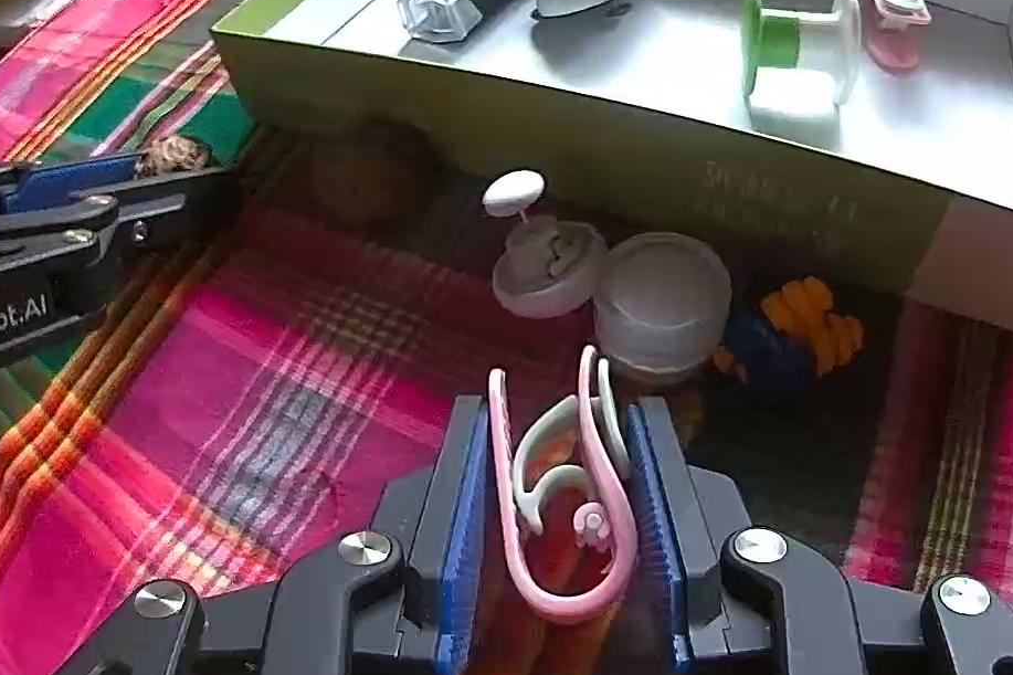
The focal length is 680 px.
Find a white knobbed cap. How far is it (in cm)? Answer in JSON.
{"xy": [547, 259], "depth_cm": 13.8}
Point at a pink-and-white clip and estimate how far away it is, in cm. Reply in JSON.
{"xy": [569, 502], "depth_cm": 11.7}
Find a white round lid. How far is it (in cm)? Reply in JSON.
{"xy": [663, 297], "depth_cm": 13.0}
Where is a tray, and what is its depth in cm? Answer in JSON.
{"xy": [668, 148], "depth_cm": 13.9}
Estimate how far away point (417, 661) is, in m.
0.064
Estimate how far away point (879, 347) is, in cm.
13.5
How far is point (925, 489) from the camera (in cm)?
11.3
